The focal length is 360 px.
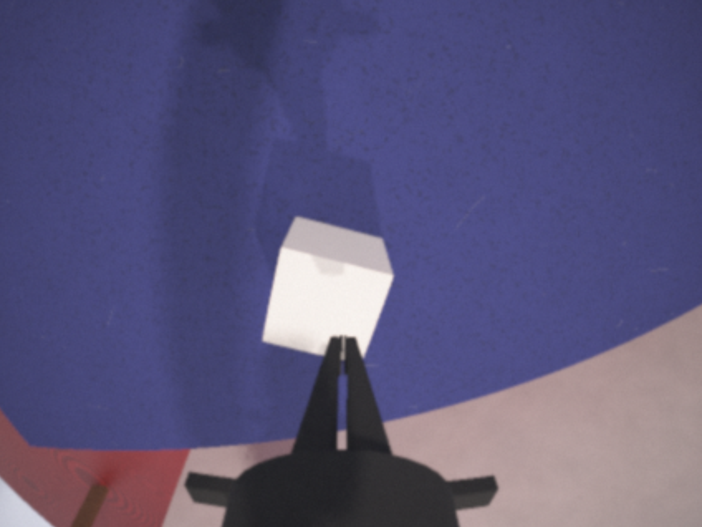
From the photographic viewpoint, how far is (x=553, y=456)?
51.2 cm

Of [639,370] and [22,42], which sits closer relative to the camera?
[22,42]

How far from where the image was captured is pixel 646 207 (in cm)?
21.9

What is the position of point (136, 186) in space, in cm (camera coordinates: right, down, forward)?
(-14.4, -5.2, 20.9)

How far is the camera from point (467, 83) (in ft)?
0.624

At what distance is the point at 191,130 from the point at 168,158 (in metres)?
0.024

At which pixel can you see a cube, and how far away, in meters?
(326, 287), 0.178 meters

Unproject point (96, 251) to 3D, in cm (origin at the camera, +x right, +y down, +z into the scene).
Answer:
(-19.2, -1.0, 22.6)

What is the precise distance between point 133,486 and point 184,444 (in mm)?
2337

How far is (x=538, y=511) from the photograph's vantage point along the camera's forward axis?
1.411 feet

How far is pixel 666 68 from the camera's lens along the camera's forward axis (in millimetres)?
175

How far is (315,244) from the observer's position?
0.609 feet

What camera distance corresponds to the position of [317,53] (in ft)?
0.601

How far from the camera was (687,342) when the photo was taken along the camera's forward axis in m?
0.577

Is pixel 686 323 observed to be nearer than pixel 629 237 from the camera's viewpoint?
No

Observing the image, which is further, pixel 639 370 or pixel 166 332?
pixel 639 370

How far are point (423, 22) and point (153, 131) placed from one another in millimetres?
179

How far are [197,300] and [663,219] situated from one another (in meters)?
0.380
